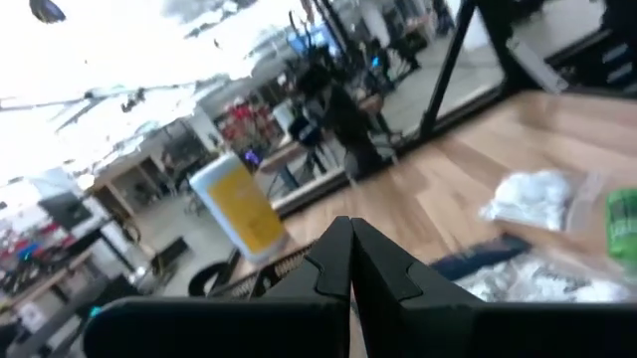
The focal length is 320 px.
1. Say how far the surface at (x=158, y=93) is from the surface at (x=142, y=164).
3.3 feet
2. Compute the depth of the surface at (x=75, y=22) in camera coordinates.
13.1 feet
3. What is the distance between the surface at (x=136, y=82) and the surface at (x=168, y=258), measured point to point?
7.9 feet
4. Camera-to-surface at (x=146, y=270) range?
12.9 feet
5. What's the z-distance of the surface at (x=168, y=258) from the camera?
13.5 feet
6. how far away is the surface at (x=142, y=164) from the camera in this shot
14.8 feet
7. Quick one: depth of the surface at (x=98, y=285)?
10.9 feet
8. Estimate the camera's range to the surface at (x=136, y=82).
14.2 feet
